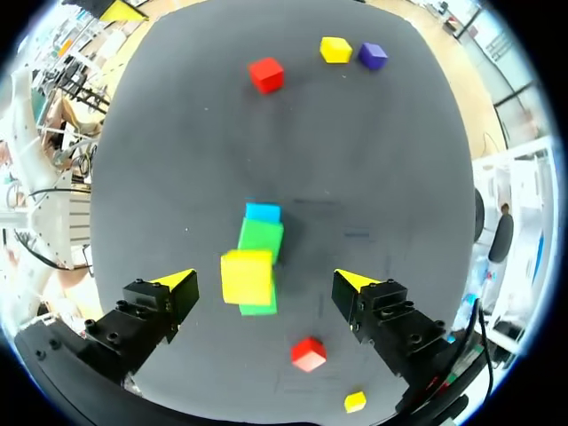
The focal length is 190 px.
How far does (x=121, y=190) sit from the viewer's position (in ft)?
0.68

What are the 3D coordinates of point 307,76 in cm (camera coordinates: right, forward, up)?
(4.6, 19.8, 16.9)

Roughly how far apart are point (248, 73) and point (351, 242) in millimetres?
248

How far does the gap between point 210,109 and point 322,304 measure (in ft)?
0.89

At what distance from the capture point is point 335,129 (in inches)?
7.66

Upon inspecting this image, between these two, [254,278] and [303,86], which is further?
[303,86]

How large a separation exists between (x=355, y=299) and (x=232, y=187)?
0.531 feet

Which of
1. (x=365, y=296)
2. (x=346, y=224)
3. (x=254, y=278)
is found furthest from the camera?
(x=346, y=224)

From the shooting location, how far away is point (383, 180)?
190 millimetres

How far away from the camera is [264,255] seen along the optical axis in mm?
122

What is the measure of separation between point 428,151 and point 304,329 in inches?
11.36

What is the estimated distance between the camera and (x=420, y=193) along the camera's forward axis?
0.19 m

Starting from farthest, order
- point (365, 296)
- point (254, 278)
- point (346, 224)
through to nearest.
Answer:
point (346, 224), point (254, 278), point (365, 296)

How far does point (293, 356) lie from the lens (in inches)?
6.85

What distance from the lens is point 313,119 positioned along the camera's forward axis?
0.20 m

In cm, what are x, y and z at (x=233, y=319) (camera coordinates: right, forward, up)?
(-4.6, 19.5, -13.7)

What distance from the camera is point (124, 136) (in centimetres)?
21.1

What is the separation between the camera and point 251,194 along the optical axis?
198 mm

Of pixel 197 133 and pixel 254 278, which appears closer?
pixel 254 278

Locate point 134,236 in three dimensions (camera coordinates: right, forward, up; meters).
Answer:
(-0.188, 0.205, -0.041)

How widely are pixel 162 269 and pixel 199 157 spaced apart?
148 mm

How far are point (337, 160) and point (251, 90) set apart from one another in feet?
0.45
